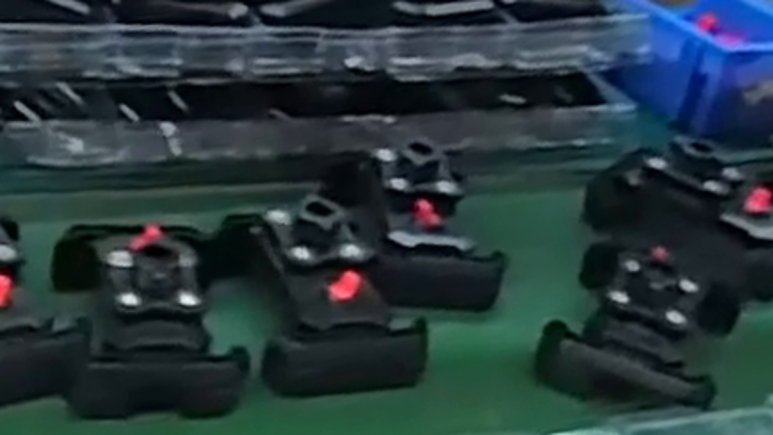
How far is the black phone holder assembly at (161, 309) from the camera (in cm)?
70.3
